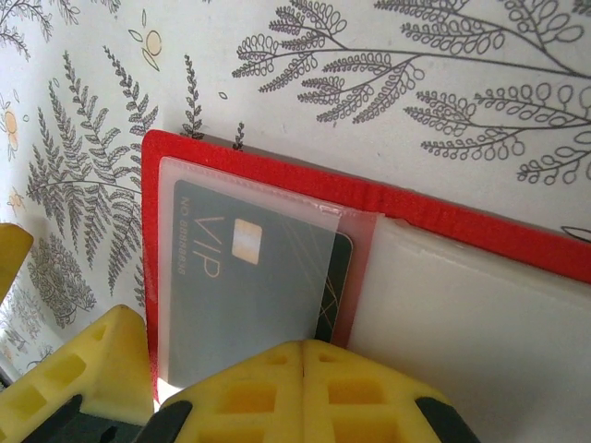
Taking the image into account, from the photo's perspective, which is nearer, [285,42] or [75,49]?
[285,42]

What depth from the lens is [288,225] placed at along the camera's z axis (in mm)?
88

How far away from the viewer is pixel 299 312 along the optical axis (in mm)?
93

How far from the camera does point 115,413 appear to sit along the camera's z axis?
111mm

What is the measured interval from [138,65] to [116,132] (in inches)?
1.09

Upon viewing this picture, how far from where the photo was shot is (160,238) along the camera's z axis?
115 millimetres

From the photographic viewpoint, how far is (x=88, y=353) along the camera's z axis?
115 mm

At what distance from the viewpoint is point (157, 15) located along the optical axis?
109mm

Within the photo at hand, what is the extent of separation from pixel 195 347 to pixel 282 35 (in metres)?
0.097

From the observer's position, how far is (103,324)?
12.4 centimetres

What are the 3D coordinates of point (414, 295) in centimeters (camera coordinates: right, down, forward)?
(2.5, 1.6, 7.6)

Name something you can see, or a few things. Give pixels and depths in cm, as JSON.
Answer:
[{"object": "dark card marked VIP", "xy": [240, 296], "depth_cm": 10.2}]

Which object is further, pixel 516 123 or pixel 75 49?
pixel 75 49

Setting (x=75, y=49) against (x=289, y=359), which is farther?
(x=75, y=49)

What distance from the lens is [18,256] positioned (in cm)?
18.1

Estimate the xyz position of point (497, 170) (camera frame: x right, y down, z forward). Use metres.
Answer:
(0.037, -0.010, 0.067)

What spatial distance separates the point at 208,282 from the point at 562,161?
3.57 inches

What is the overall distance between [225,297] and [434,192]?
0.065 metres
